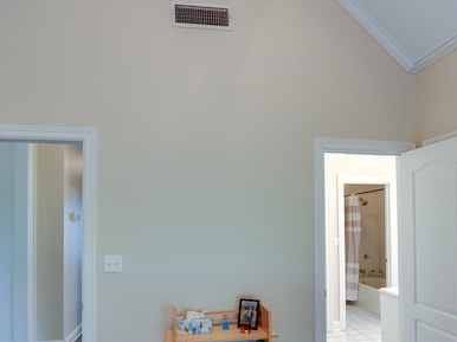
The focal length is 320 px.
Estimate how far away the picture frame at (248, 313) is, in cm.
213.1
